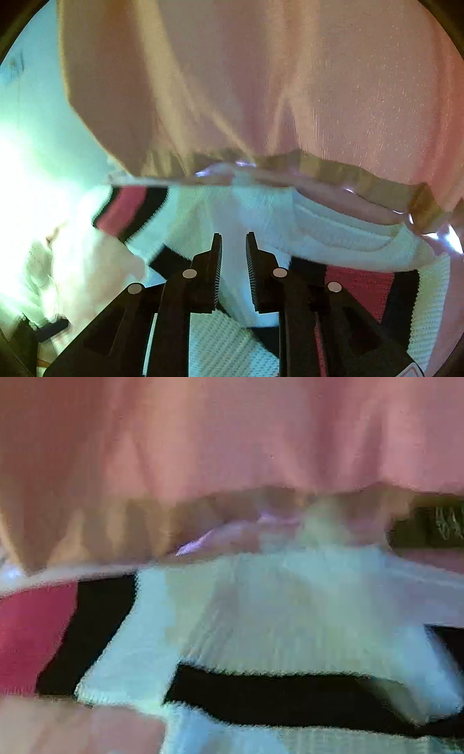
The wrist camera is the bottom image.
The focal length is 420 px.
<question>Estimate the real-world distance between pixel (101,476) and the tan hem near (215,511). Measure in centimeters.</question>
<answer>12.1 cm</answer>
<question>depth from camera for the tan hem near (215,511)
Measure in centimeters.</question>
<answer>40.0 cm</answer>
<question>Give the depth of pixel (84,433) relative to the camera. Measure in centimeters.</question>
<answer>36.6 cm</answer>
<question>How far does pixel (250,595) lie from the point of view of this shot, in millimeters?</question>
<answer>388 mm</answer>
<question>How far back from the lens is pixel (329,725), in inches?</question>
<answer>10.2 in</answer>
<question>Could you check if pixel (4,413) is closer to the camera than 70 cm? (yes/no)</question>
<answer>Yes</answer>
